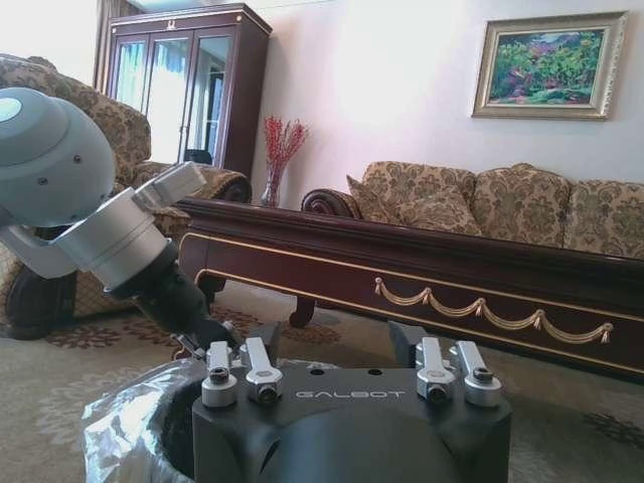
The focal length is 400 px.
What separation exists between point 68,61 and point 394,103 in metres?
3.02

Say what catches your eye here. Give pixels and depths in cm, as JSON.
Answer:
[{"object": "gold scroll", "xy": [515, 324], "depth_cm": 78.7}]

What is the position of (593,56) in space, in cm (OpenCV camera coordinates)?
(173.6, -117.6, 245.4)

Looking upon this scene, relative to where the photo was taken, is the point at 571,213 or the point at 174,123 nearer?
the point at 571,213

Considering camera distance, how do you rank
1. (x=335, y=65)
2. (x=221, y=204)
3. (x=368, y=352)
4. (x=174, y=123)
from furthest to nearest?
(x=174, y=123)
(x=335, y=65)
(x=368, y=352)
(x=221, y=204)

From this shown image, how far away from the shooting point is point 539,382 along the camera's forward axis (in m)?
1.50

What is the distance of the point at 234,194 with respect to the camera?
197.5cm

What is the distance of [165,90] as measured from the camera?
3549mm

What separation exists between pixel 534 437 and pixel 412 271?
62.9 cm

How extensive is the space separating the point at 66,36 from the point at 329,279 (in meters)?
4.01

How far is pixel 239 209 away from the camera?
40.71 inches

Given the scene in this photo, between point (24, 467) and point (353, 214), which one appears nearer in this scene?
point (24, 467)

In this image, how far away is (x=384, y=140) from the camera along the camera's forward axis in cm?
304.3

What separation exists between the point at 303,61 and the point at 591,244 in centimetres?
254.6

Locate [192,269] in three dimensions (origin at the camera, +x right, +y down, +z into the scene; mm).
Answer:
(-358, 73, 1140)

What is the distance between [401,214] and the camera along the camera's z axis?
8.030 ft

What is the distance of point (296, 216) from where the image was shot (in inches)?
37.57

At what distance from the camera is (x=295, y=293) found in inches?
39.47
